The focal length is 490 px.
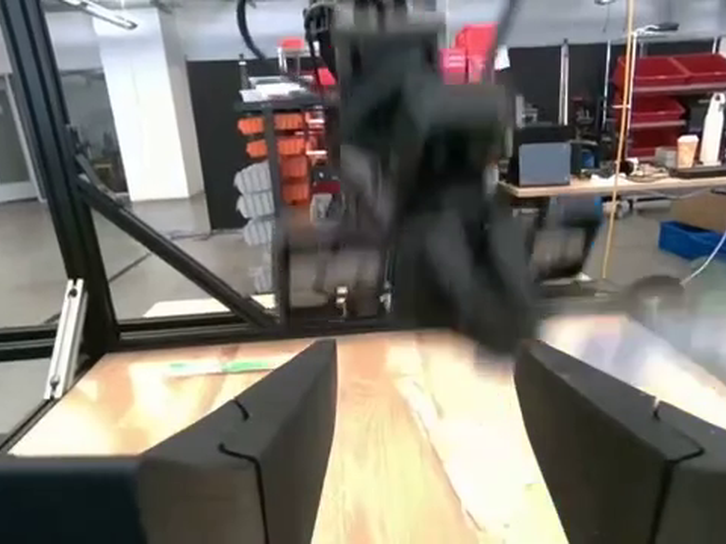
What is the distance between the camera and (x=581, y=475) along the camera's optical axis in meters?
0.076

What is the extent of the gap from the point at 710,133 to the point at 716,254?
0.698 metres

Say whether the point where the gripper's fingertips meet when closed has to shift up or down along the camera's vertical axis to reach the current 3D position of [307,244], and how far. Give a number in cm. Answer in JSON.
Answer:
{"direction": "up", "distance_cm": 3.2}

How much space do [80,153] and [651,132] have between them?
462.4 centimetres

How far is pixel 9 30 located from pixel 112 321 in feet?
1.180

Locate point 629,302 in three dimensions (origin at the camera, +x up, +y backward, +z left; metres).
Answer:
(-0.044, -0.671, -0.376)

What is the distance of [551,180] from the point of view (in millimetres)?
2166

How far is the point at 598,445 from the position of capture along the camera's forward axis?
0.234ft

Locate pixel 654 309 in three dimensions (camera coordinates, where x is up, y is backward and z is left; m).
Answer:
(-0.050, -0.643, -0.394)

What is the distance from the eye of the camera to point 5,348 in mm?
679

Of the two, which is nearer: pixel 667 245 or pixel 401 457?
pixel 401 457

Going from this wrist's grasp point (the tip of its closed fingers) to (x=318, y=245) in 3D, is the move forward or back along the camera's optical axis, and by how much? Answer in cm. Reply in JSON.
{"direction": "forward", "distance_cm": 12.2}

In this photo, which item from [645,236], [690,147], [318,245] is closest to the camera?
[318,245]

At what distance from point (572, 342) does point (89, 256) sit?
627 millimetres

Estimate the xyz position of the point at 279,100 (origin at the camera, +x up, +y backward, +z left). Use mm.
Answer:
(873, -2496, 425)

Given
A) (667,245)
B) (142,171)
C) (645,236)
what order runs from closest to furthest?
(667,245) < (645,236) < (142,171)

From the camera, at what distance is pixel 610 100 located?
14.257ft

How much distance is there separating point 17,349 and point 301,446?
759 mm

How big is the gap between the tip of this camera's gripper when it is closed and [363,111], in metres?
0.200

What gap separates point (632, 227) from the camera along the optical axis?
3.992 m

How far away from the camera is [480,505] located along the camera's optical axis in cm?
36.8

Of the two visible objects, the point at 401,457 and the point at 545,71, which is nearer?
the point at 401,457

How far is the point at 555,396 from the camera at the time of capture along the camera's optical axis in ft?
0.276

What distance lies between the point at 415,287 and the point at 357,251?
0.033 metres

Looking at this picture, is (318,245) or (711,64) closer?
(318,245)

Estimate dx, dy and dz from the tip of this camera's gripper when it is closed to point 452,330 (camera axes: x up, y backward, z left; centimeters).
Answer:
(-0.7, -11.2, -2.7)

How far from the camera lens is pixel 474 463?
41.4 centimetres
